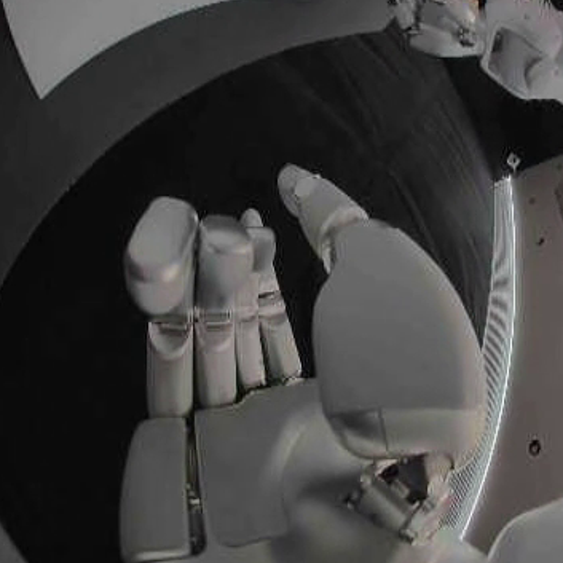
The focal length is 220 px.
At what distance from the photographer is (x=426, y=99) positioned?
1.083 meters

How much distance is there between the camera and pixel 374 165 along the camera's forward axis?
0.795 metres

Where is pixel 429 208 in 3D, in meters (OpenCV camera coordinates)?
(0.799, -0.308, 0.957)

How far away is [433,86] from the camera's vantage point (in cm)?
117.0

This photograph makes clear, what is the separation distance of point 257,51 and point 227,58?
0.206ft

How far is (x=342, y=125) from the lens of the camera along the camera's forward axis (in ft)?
2.417

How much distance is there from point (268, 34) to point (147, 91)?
0.621ft

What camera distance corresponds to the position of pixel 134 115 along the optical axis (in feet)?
0.630

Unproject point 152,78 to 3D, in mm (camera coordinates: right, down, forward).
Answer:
(-146, -170, 169)

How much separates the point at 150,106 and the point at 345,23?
1.387 feet

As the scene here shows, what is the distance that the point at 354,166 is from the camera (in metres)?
0.747

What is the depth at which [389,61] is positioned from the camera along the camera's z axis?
936 mm

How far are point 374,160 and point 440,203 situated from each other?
0.599 m

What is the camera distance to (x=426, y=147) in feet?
3.288

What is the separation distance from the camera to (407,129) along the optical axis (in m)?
0.932

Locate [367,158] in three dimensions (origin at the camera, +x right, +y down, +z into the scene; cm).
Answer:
(35.2, -40.5, 78.0)

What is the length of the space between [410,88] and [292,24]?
4.308ft
